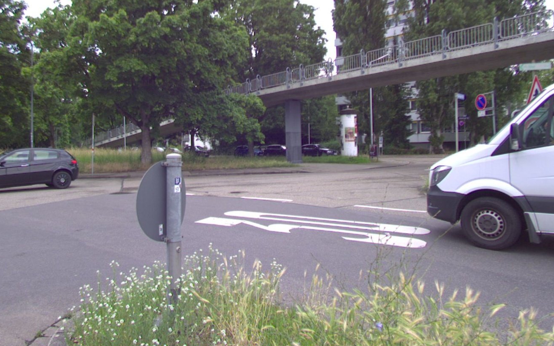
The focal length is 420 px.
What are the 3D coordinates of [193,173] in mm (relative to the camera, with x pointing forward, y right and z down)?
(23086, -4647, 19)

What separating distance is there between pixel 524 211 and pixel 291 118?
2435cm

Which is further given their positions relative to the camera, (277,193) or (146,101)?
(146,101)

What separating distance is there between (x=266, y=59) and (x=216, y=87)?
10.4 metres

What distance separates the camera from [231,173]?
23161 mm

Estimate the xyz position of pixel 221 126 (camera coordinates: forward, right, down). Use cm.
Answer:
(2384, -317, -259)

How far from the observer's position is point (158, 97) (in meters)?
21.8

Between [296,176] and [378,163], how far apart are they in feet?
41.5

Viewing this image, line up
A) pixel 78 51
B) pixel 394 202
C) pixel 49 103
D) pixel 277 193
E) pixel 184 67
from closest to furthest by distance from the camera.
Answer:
1. pixel 394 202
2. pixel 277 193
3. pixel 78 51
4. pixel 184 67
5. pixel 49 103

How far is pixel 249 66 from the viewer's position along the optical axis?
130 ft

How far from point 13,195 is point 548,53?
2190 centimetres

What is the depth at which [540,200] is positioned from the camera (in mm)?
5774

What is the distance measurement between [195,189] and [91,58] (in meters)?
10.2

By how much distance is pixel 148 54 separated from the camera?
69.3ft

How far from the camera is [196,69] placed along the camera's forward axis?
1992 cm

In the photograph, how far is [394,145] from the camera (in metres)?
53.7

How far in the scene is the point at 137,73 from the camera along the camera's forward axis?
1950 cm

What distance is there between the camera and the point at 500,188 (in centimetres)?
605

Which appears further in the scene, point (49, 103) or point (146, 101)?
point (49, 103)

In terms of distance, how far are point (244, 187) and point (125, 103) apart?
37.7 ft

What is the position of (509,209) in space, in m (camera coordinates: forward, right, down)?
(6.07, 3.03, 0.46)

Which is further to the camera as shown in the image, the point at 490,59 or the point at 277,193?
the point at 490,59

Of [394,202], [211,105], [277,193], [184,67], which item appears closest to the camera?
[394,202]
